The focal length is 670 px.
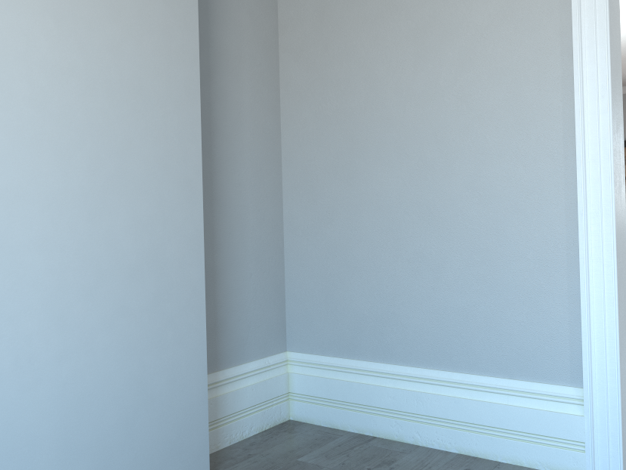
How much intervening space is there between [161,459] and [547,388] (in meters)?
1.61

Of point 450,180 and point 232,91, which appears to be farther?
point 232,91

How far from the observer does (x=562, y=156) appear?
2.82 meters

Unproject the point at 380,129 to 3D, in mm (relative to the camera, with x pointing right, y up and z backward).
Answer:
(331, 520, -3304)

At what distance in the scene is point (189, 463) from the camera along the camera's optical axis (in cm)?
269

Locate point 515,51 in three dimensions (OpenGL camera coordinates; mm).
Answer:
(876, 794, -2915)

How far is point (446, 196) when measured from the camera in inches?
123

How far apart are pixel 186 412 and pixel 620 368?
1.73m

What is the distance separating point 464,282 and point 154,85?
1617 millimetres

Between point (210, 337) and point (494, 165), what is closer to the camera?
point (494, 165)

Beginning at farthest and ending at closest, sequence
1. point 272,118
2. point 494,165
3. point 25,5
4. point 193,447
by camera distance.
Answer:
point 272,118 → point 494,165 → point 193,447 → point 25,5

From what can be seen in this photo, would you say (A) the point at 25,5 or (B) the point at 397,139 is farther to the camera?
(B) the point at 397,139

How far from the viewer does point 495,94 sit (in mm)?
2972

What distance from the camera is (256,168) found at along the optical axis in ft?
11.4

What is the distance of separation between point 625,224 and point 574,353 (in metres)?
0.58

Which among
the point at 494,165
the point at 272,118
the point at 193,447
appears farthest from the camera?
the point at 272,118

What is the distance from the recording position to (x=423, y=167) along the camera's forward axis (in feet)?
10.4

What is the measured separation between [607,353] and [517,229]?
607mm

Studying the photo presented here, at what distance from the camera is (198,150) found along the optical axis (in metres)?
2.73

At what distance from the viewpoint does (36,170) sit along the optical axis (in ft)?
6.95

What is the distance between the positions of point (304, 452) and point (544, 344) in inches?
46.2

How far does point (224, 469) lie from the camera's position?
2.93 metres

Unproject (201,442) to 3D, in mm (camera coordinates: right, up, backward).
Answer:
(-456, -843, -2741)
